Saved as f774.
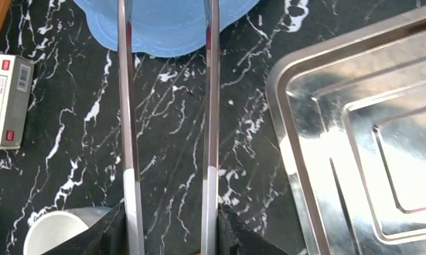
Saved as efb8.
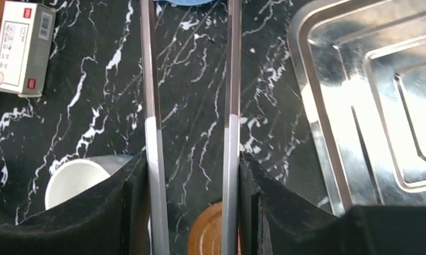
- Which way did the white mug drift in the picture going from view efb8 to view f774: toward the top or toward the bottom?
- Toward the bottom.
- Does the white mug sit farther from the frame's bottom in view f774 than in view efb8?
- No.
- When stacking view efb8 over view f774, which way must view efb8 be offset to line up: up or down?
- Down.
